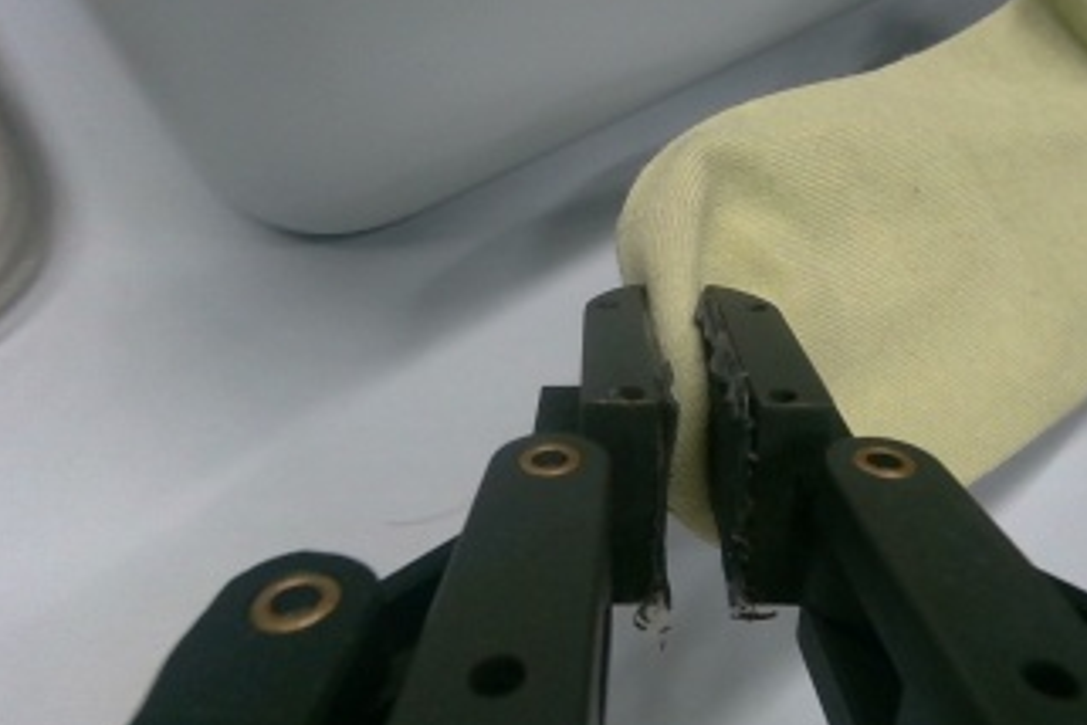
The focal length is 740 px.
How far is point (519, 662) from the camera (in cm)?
5.3
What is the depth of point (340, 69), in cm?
11.9
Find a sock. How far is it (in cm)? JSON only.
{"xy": [997, 204], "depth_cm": 13.6}
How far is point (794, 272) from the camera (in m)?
0.120
